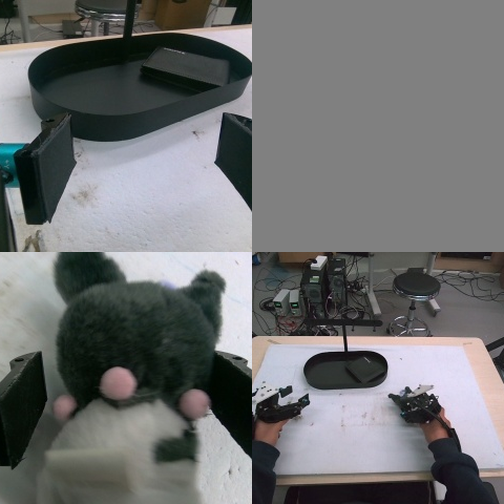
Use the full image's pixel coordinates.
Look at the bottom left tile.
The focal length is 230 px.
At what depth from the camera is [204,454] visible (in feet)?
0.398

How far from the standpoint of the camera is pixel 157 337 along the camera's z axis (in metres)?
0.081

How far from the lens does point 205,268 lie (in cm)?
16.8

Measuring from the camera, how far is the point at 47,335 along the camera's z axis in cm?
12.1

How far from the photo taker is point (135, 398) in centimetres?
8.1

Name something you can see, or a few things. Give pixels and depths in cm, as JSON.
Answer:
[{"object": "dark grey plush toy", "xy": [136, 341], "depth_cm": 8.0}]

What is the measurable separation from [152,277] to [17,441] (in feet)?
0.426

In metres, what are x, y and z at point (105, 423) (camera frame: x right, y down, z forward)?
(-0.007, 0.015, 0.074)

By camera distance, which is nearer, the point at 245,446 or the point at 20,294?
the point at 245,446

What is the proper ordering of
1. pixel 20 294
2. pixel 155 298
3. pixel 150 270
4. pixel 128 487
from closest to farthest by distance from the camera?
pixel 128 487, pixel 155 298, pixel 20 294, pixel 150 270

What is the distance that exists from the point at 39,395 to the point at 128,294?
0.178 feet

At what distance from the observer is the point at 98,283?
94 mm

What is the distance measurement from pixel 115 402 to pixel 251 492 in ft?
0.302

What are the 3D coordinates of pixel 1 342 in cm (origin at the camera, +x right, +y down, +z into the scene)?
(-6.5, -1.8, 11.3)

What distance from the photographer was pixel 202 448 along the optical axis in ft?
0.401

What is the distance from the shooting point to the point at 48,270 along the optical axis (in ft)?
0.444

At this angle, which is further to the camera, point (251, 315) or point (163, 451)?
point (251, 315)
